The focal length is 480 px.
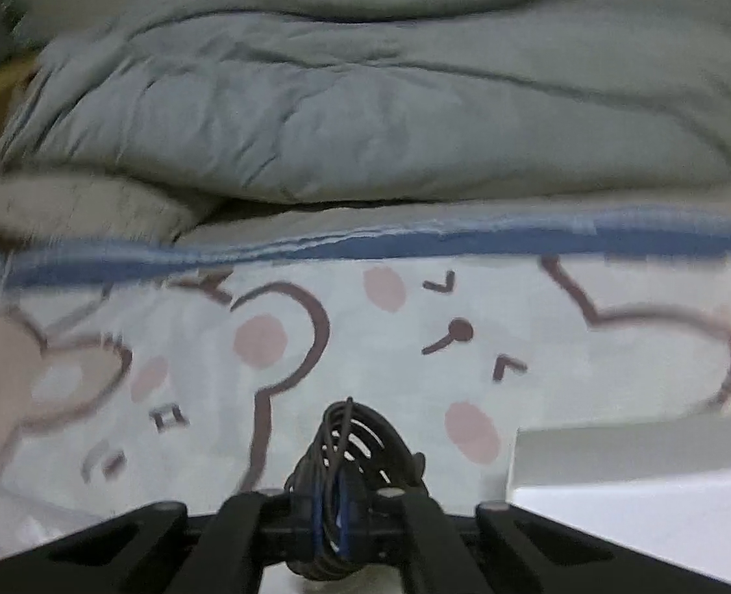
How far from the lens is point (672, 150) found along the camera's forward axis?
451 millimetres

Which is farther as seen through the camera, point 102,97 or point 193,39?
point 193,39

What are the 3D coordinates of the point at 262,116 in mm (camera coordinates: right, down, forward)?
(-118, -216, 536)

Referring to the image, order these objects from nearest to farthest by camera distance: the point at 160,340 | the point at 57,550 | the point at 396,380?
1. the point at 57,550
2. the point at 396,380
3. the point at 160,340

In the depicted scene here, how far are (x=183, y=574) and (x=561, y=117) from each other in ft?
1.773

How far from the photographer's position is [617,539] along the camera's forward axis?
7.82 inches

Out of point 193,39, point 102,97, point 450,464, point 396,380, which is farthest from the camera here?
point 193,39

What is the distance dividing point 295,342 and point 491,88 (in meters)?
0.369

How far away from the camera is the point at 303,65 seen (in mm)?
603

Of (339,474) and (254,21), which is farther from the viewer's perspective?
(254,21)

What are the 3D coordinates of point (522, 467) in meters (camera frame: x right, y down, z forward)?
(0.081, 0.084, 0.225)

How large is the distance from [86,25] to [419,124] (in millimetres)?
1009

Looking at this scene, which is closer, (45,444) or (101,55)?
(45,444)

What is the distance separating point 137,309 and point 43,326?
0.134m

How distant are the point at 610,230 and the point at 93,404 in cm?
48.0

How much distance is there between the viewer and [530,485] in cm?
23.2

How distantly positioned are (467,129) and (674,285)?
0.275 metres

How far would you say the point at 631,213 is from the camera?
42.7 cm

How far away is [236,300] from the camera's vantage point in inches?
15.43

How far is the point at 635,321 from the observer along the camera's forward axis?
0.303 metres

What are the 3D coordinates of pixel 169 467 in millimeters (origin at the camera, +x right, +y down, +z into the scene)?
(-131, 113, 290)

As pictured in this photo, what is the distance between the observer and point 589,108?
1.547 feet

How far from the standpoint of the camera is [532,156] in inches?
18.90
